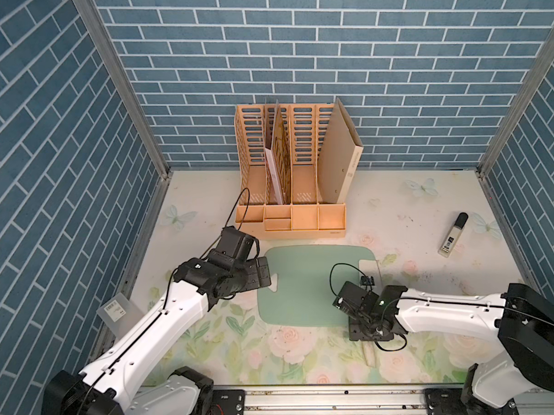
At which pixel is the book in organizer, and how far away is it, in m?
(277, 157), 0.911 m
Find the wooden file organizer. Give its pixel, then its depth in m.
(279, 170), 0.952 m
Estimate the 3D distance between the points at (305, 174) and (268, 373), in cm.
65.5
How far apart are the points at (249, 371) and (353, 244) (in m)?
0.450
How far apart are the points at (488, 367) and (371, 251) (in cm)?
45.5
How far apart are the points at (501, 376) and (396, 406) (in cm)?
30.6
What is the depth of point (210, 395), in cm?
66.9
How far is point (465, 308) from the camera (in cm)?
51.6
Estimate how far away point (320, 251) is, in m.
1.023
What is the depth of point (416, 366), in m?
0.817
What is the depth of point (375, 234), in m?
1.058
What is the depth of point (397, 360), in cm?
82.2
